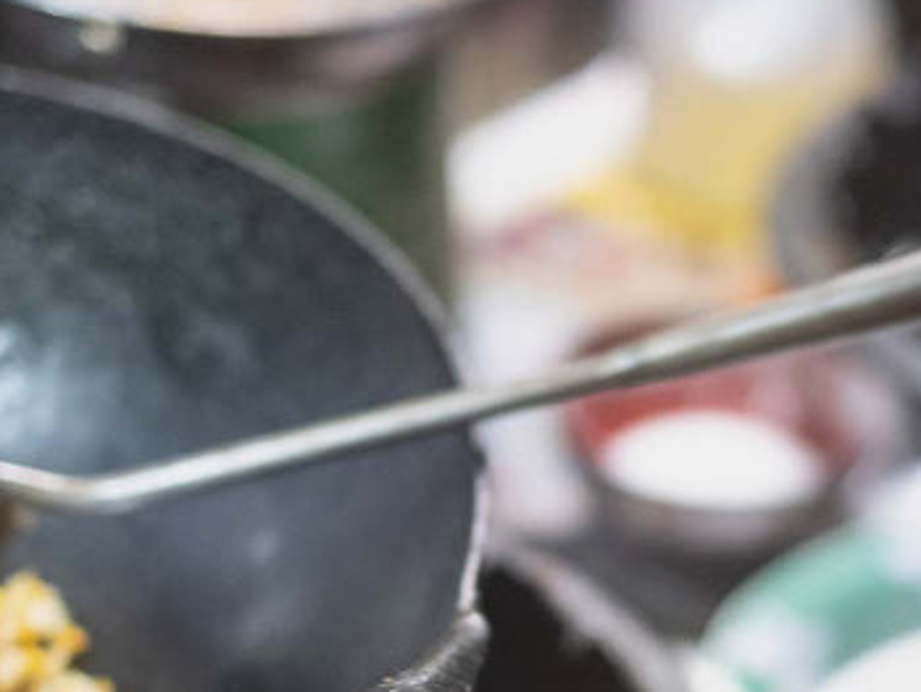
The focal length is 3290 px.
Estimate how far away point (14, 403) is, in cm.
87.7
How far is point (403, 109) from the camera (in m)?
1.002
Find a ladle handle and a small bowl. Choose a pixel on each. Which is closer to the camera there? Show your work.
Ladle handle: pixel (714, 340), depth ≈ 75.3 cm
Small bowl: pixel (732, 451), depth ≈ 107.1 cm
Comparison: 75.3 < 107.1
Answer: ladle handle
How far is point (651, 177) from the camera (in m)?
1.251
